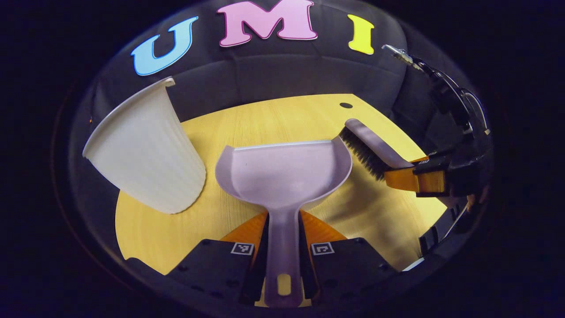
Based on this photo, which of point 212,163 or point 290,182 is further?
point 212,163

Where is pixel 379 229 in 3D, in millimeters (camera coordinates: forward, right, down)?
(146, 143, 113)

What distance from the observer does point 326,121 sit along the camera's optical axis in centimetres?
31.5

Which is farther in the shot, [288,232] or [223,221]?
[223,221]

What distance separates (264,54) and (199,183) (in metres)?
0.371

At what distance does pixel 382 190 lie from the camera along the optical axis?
18.7 cm

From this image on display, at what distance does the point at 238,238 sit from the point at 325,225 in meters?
0.070

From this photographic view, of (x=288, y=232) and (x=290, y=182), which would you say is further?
(x=290, y=182)

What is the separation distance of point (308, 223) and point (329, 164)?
0.345 feet

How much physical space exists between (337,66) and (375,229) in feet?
1.629

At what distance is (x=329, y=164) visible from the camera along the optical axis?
18.5cm

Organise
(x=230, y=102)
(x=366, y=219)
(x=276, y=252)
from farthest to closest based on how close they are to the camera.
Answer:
(x=230, y=102) → (x=366, y=219) → (x=276, y=252)

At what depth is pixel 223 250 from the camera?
0.064 metres

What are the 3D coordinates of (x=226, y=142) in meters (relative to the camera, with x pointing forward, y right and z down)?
(0.281, -0.118, -0.044)

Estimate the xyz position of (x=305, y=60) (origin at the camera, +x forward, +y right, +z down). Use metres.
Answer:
(0.297, 0.066, -0.322)

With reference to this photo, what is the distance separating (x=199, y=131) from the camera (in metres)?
0.322

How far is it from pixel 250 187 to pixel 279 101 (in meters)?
0.329

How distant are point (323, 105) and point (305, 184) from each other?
310 mm

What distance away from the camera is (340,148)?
18.4 centimetres

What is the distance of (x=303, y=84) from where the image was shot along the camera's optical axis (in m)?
0.384

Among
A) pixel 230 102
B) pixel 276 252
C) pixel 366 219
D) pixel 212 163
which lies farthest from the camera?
pixel 230 102

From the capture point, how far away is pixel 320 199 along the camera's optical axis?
0.424ft

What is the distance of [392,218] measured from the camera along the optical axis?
0.153m
